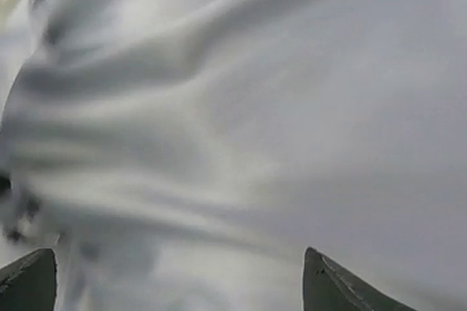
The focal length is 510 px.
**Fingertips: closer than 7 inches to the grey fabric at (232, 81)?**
Yes

